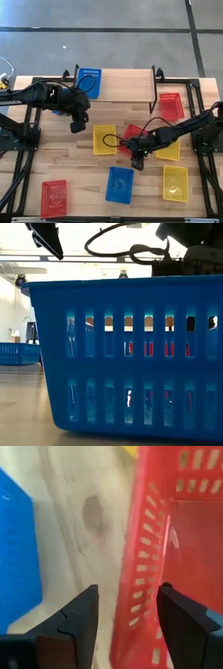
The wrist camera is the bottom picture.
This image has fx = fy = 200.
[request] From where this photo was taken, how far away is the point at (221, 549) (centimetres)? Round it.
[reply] The point at (221, 549) sits about 13cm away.
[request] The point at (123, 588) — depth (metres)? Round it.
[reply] Roughly 0.08m.
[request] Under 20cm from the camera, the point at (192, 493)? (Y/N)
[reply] Y.
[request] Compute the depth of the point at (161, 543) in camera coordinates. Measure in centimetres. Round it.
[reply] 13cm.
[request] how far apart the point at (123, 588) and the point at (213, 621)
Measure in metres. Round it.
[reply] 0.04m or so.
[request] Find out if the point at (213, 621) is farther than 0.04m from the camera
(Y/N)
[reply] Y.
